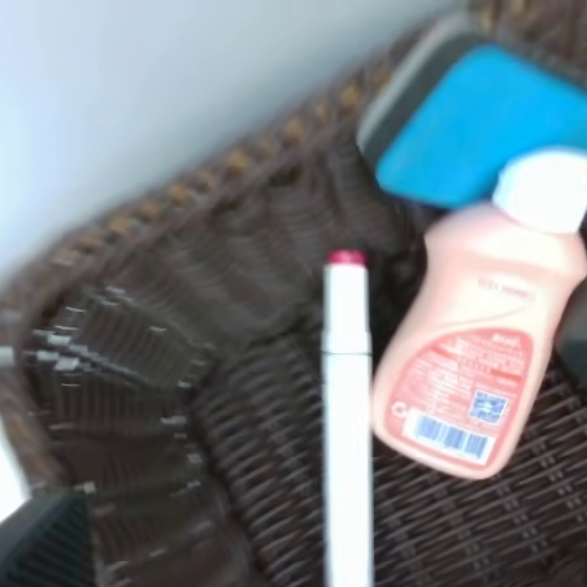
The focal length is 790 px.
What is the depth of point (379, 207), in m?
0.29
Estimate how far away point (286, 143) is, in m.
0.24
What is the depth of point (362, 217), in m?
0.29
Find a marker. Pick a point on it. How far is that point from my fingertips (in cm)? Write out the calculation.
Where the fingertips would meet: at (340, 508), depth: about 12.4 cm
Marker: at (347, 416), depth: about 28.5 cm
Forward = object depth - fingertip depth = 28.5 - 12.4 = 16.1 cm
Right of the fingertips: about 0.7 cm
Down from the fingertips: about 0.6 cm
Straight-line distance = sqrt(forward^2 + right^2 + down^2) = sqrt(16.1^2 + 0.7^2 + 0.6^2) = 16.1 cm
